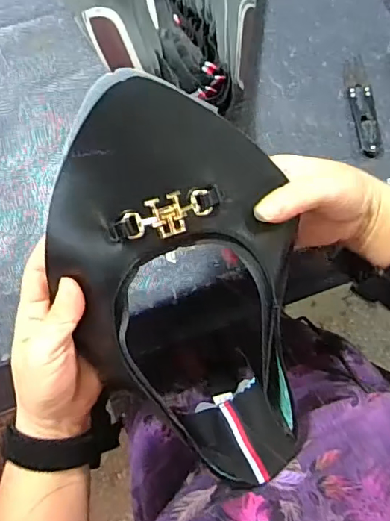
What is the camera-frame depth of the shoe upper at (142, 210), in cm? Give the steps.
Edges: (206, 102), (206, 466)
Real size across the view ≈ 22.5 cm
Size in the image = 466 - 102 = 364 px
Focal length ≈ 510 px
Depth = focal length × real size / size in the image = 510 × 22.5 / 364 = 31.5 cm
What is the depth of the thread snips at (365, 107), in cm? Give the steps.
Edges: (351, 58), (373, 158)
Real size across the view ≈ 9.2 cm
Size in the image = √((373 - 351)² + (158 - 58)²) = 102 px
Depth = focal length × real size / size in the image = 510 × 9.2 / 102 = 46.0 cm
